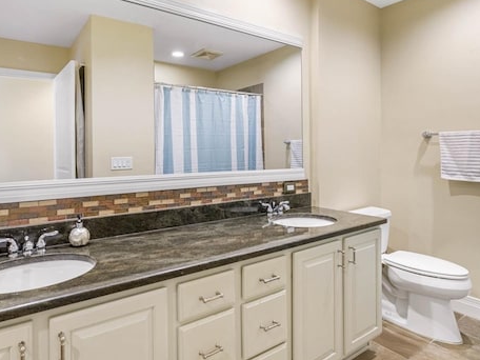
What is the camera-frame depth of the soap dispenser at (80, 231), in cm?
140.7
